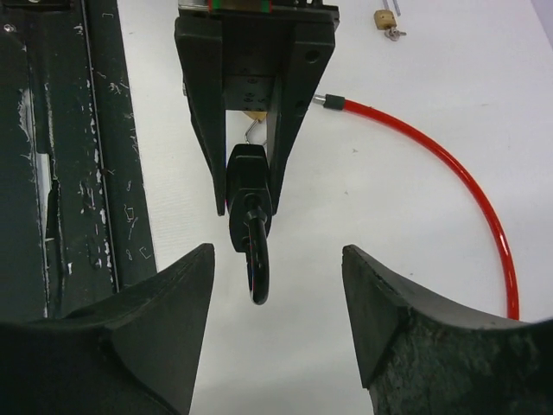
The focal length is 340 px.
Q1. Based on this photo, what's the distance between the black rail seen at (60, 156) and the shackle seen at (257, 269)? Roughly is fine. Say it as you would aloud.
A1. Thirty-two centimetres.

Q2. At what distance from the camera does the shackle seen at (257, 269) appear? Roughly is fine. Say it as you would aloud.
A2. Seventeen centimetres.

Q3. In three-dimensional space, how far apart are pixel (305, 161) and pixel (371, 112)? Roughly is fine. Say it as you would aloud.
A3. Twelve centimetres.

Q4. Tell me the distance from the viewpoint to the black rail seen at (60, 156). Roughly is fine. Say it as you would aloud.
A4. Thirty-seven centimetres.

Q5. Work out how far pixel (65, 156) is from pixel (105, 67). Roughly is fine. Say it as you would aloud.
A5. Twelve centimetres.

Q6. Report the point-to-point distance between pixel (169, 288) and pixel (114, 70). Roughly is fine. Say it as you would aloud.
A6. Forty-one centimetres.

